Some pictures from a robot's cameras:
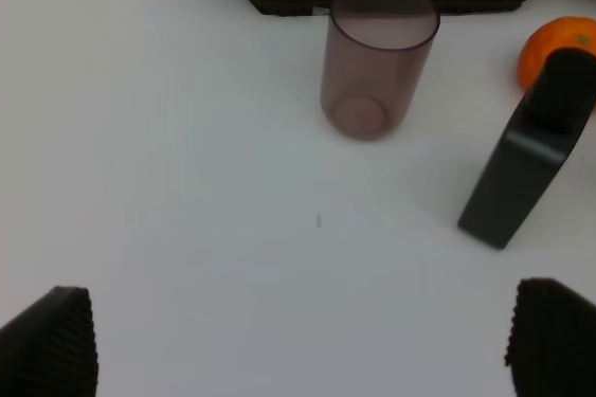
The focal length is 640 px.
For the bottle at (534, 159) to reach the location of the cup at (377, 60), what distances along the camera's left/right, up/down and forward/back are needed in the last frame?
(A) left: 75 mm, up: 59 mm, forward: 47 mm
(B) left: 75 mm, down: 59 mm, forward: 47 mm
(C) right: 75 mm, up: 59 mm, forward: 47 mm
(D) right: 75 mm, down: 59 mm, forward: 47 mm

A

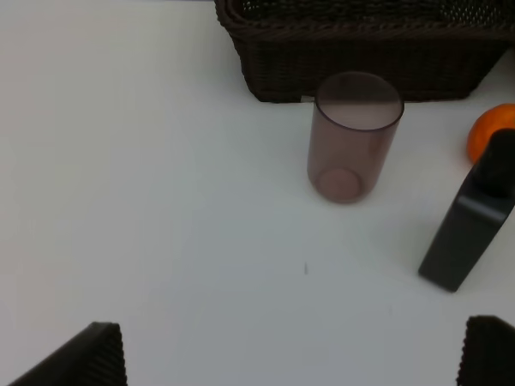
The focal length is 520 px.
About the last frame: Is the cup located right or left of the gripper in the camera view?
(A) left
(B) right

B

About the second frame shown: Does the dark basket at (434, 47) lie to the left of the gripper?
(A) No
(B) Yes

A

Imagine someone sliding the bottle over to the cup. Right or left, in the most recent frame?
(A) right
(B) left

B

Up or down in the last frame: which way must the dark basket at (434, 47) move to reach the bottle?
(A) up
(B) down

B

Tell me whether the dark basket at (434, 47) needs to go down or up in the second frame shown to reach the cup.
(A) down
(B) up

A

